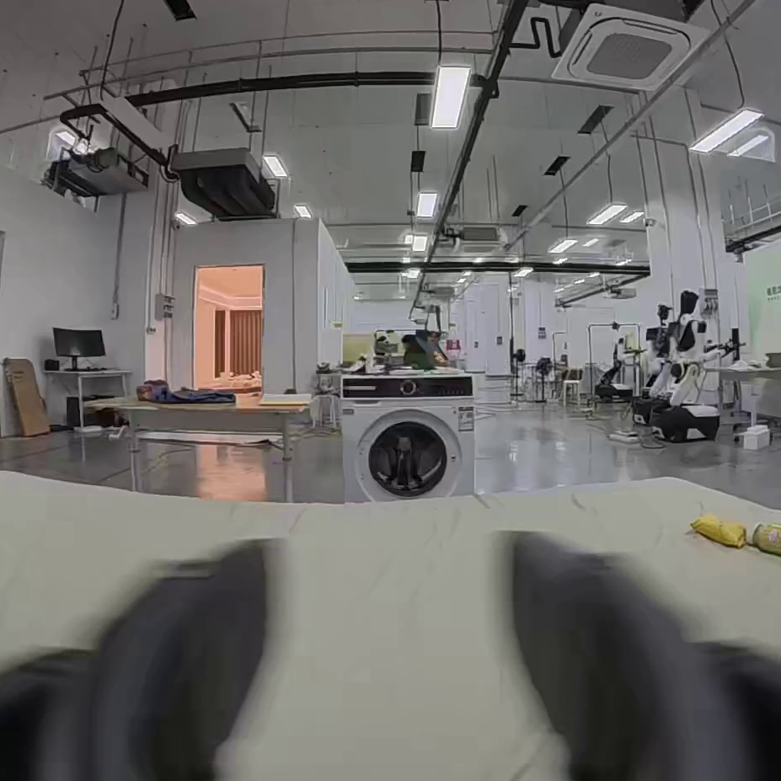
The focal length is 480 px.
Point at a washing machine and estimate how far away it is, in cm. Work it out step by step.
Pixel: (405, 424)
Opposite edges: (343, 436), (474, 433)
Size in pixels = sqrt((474 - 343)^2 + (436 - 433)^2) = 131 px
Physical size: about 58.3 cm
Distance = focal length * physical size / size in pixels = 480 * 58.3 / 131 = 213.6 cm
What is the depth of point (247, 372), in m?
7.25
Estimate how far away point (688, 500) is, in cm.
94.6
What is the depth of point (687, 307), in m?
4.50
